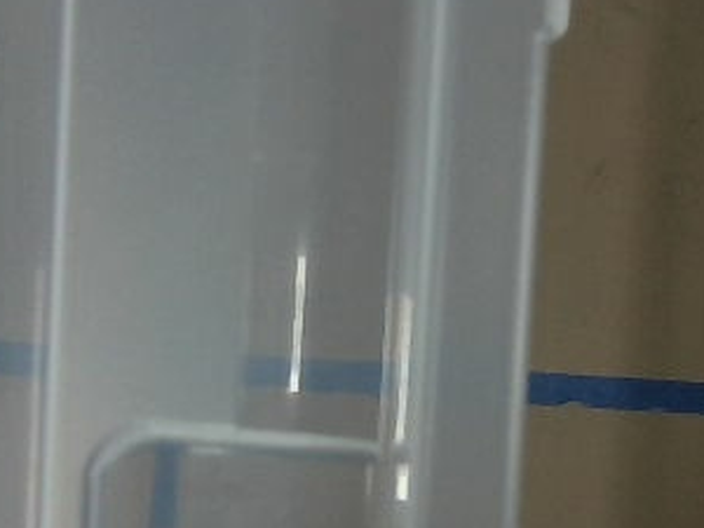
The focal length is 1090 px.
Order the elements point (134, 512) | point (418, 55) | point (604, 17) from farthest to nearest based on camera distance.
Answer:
point (604, 17), point (134, 512), point (418, 55)

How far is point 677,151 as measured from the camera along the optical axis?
1.033 feet

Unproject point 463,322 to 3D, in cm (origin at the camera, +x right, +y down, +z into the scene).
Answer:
(1.7, 0.9, 17.0)

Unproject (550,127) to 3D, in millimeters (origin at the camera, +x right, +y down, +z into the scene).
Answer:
(58, -40, 316)

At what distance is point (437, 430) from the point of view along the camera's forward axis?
0.165 metres

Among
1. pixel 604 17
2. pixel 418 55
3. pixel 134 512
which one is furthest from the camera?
pixel 604 17

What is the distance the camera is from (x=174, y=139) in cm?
26.2

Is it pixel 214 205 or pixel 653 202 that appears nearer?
pixel 214 205

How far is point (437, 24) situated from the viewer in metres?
0.195

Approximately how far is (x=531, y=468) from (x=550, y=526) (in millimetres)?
19

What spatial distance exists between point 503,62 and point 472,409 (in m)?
0.063

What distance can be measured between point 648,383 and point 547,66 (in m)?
0.099

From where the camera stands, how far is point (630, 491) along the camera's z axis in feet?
1.056

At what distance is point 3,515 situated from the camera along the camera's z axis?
27.7 cm

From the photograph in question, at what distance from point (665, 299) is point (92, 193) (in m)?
0.164

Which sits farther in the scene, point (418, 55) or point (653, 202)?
point (653, 202)

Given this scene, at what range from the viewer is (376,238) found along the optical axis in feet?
0.886

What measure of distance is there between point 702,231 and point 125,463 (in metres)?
0.175

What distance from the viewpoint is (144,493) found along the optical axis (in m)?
0.255

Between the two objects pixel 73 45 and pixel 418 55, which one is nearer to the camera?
pixel 418 55

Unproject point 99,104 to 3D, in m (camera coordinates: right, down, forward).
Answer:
(-0.058, -0.037, 0.264)

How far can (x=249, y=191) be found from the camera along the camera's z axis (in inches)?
10.34

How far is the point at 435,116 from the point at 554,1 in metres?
0.133
